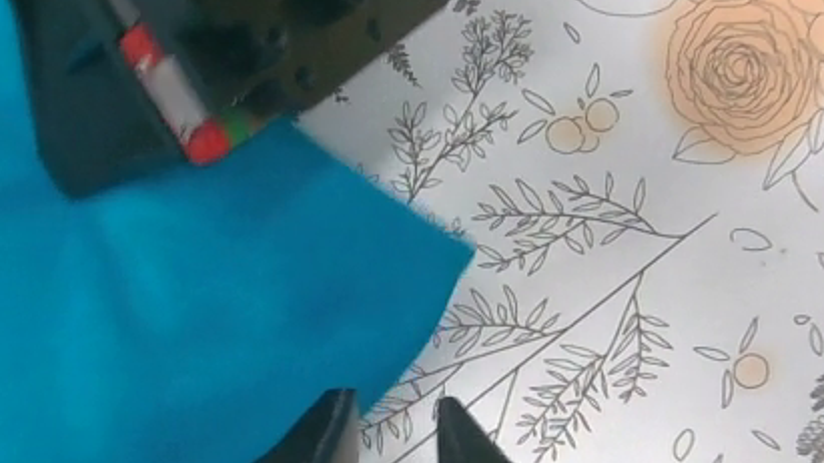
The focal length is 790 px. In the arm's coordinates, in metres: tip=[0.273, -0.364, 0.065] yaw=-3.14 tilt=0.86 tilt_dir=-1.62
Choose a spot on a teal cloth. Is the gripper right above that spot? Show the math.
Teal cloth: at (9, 359)
Where the gripper would land: (381, 386)
Offset right in the picture ≈ -0.083 m
Offset up in the picture ≈ 0.008 m
Picture right, in the arm's axes = (cos(yaw), sin(yaw)) = (cos(-3.14), sin(-3.14)) = (-1.000, -0.002)
Picture up, in the arm's axes = (-sin(yaw), cos(yaw)) = (0.002, -1.000)
Move = offset right * picture right + offset up * picture up = -0.083 * (-1.000, -0.002) + 0.008 * (0.002, -1.000) = (0.083, -0.008) m
Target = tip + move = (0.273, -0.364) + (0.083, -0.008) = (0.356, -0.372) m
Distance to move = sqrt(0.083^2 + (-0.008)^2) = 0.083 m
Lined up (within 0.02 m)? 0.083 >= 0.02, so no
